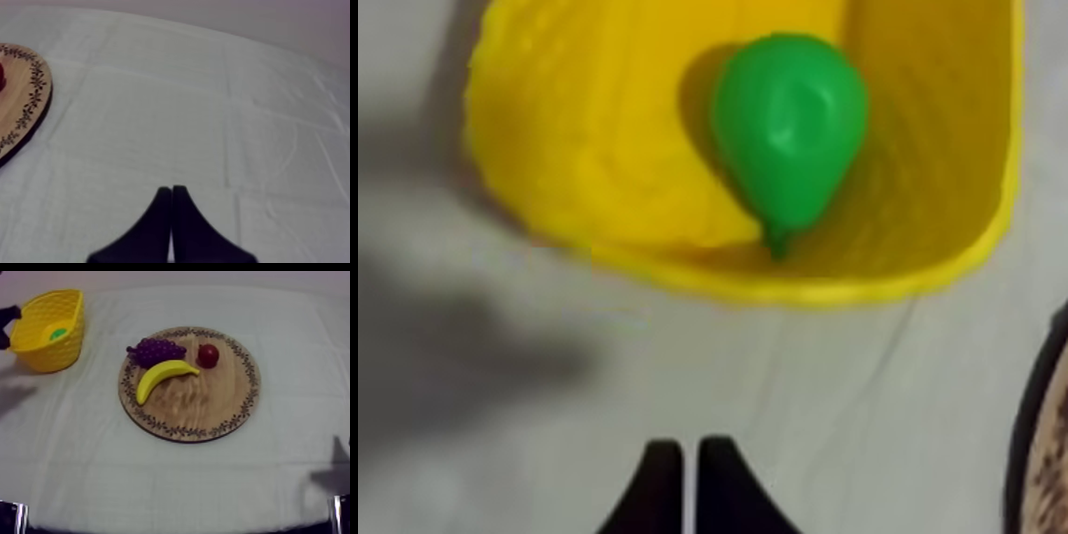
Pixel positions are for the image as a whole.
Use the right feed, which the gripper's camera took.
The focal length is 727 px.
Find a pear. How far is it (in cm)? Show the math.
Location: (788, 122)
Endpoints: (741, 48), (835, 194)
Span in the image = √((835 - 741)² + (194 - 48)²) = 174 px
Real span ≈ 7.8 cm
Depth = focal length · real span / span in the image = 727 · 7.8 / 174 = 32.6 cm
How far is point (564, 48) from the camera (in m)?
0.294
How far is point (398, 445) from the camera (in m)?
0.313
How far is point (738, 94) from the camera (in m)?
0.303
